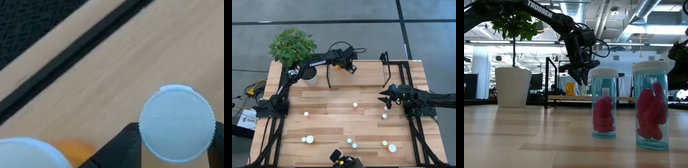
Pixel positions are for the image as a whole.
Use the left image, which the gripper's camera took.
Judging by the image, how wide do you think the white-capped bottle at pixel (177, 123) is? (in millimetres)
About 25 mm
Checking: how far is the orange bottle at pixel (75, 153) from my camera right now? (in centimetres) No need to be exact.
About 13 cm
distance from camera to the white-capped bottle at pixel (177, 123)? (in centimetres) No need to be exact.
About 9 cm
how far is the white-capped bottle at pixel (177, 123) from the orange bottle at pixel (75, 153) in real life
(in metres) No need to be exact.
About 0.06 m
